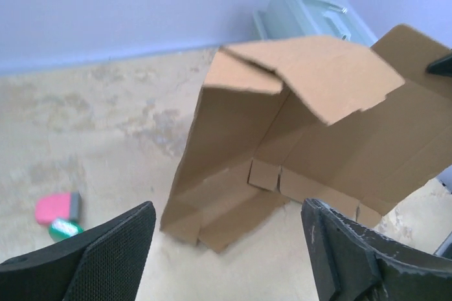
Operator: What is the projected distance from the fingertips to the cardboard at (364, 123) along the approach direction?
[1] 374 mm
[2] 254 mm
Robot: [2]
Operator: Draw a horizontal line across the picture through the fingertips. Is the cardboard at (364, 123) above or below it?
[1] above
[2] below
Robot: [1]
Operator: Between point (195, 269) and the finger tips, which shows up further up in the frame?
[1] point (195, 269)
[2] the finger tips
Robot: [2]
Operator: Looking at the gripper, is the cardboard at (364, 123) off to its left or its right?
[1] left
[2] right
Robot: [2]
